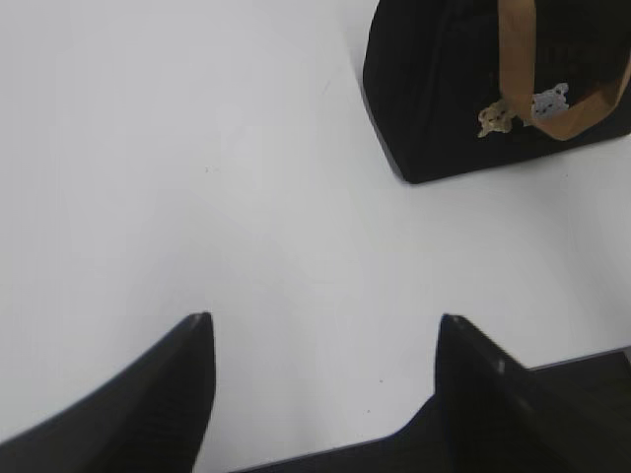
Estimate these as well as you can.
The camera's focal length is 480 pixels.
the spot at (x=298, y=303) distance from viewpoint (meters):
0.358
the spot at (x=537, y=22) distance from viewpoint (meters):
0.306
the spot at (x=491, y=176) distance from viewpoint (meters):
0.423
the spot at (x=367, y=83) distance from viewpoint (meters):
0.449
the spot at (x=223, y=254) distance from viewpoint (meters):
0.379
